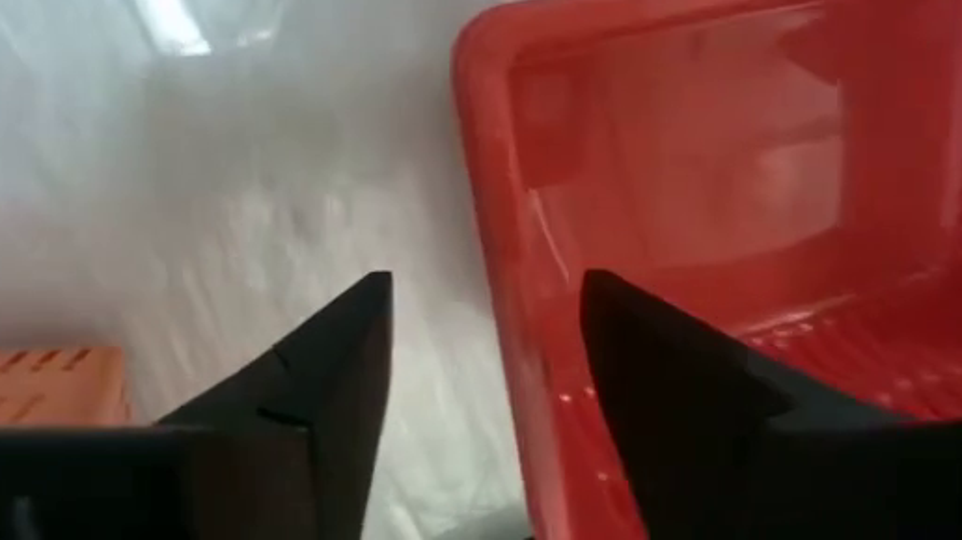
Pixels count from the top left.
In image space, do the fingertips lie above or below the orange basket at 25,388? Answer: above
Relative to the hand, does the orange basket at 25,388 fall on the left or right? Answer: left
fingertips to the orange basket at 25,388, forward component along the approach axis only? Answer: 0.7 inches
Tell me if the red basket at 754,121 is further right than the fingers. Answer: yes
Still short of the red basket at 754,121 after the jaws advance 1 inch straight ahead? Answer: yes
